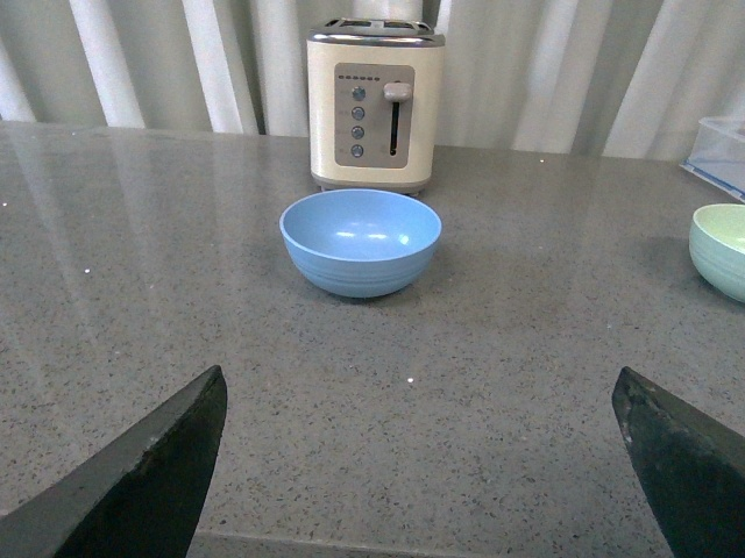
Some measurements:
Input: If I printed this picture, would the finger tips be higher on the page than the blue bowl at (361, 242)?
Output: no
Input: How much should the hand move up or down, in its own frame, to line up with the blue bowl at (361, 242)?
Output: down: 11.8 centimeters
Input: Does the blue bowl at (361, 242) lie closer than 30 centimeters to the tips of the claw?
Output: no
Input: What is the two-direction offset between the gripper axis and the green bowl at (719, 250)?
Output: right: 27.8 centimeters / down: 9.5 centimeters
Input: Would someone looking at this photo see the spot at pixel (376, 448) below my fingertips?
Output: yes
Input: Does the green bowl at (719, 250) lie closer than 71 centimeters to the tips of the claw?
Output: yes
